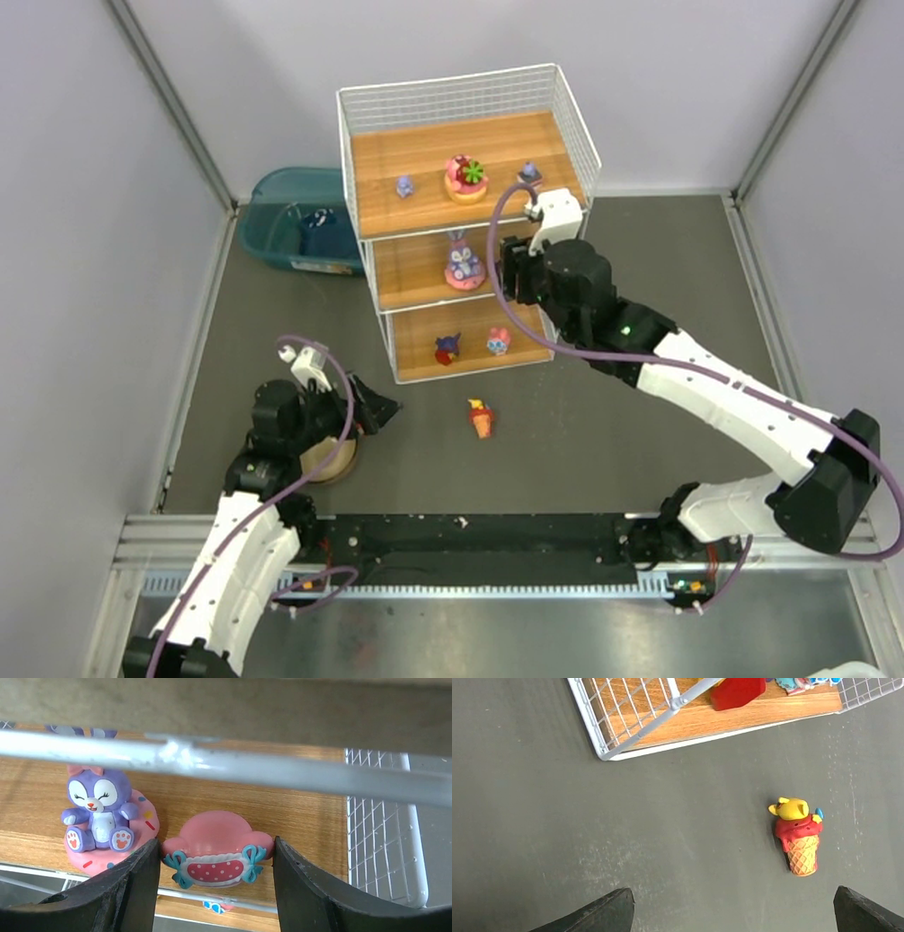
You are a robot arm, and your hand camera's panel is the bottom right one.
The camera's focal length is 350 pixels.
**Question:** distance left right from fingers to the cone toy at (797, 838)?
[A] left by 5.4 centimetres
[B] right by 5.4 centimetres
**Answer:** [B] right by 5.4 centimetres

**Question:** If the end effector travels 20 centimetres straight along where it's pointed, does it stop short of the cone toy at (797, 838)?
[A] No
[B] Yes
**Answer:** [A] No

